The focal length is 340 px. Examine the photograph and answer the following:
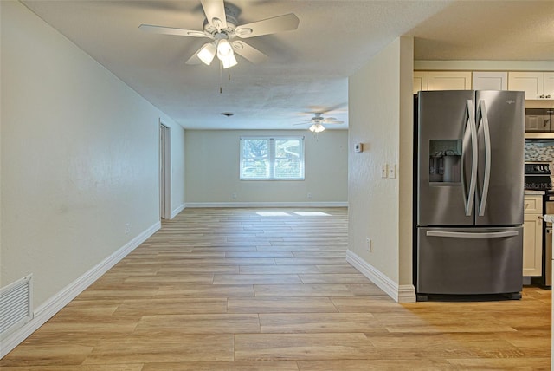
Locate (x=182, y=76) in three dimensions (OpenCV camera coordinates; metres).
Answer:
(-1.11, -1.28, 3.95)

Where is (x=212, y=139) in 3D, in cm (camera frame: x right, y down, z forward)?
(-182, -131, 949)

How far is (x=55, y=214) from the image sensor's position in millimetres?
2598

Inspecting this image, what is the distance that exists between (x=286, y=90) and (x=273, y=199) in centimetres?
532

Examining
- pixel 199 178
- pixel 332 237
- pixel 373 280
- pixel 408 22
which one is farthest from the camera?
pixel 199 178

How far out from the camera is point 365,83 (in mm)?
3541

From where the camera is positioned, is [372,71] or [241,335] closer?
[241,335]

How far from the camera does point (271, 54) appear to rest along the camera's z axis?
319cm

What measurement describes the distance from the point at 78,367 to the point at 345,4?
2721 millimetres

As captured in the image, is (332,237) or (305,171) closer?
(332,237)

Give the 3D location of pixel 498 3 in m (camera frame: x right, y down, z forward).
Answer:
(1.48, -1.22, 2.24)

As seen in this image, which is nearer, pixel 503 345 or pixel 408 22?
pixel 503 345

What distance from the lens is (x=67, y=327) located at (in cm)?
232

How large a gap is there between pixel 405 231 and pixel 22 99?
2975 mm

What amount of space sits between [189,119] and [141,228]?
123 inches

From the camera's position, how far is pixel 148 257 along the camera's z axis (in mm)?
4242

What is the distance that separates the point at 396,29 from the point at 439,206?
1.47m

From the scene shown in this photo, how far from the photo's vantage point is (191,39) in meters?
2.84

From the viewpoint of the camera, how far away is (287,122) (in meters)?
8.02

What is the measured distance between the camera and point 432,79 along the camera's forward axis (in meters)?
3.23

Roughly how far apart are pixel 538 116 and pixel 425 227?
1748 millimetres

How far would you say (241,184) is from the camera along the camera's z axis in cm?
962

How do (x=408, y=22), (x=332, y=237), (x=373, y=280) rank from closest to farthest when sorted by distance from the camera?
(x=408, y=22), (x=373, y=280), (x=332, y=237)
